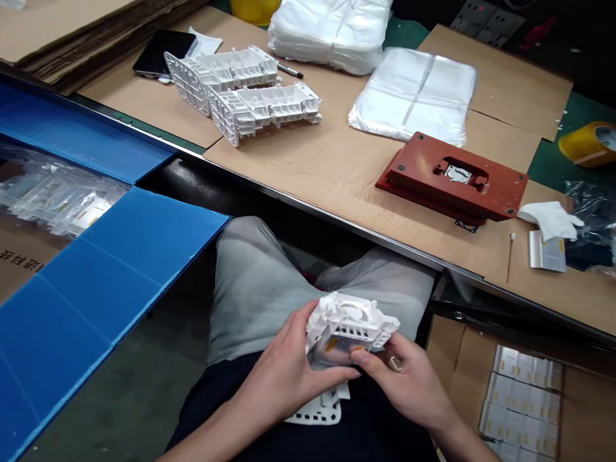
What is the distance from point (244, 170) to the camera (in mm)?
353

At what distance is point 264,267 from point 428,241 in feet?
1.043

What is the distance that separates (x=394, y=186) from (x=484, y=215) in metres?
0.152

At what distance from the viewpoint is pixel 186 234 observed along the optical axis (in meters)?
0.275

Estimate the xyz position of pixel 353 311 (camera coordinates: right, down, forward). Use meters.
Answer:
(0.053, 0.125, 0.239)

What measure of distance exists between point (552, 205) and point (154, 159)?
757 millimetres

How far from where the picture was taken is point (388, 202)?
35.8cm

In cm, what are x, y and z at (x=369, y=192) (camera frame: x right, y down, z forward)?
(10.9, -9.1, 36.2)

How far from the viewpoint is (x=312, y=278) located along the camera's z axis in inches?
32.54

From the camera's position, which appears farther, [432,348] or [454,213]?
[432,348]

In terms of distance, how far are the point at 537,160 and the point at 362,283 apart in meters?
0.503

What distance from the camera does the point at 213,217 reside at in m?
0.277

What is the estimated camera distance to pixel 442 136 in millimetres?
392

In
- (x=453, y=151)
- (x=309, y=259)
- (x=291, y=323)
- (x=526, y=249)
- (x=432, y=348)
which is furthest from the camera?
(x=309, y=259)

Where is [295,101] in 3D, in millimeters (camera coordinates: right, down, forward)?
(-21, -302, 361)

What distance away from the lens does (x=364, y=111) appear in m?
0.386

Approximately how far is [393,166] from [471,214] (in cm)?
16.7

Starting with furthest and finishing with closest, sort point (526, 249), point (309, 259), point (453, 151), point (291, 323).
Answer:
point (309, 259), point (526, 249), point (453, 151), point (291, 323)

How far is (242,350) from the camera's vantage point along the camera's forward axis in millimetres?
341

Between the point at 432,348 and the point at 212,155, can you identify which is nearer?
the point at 212,155

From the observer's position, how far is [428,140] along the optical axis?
324 millimetres

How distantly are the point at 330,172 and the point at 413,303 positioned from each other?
37.9 cm
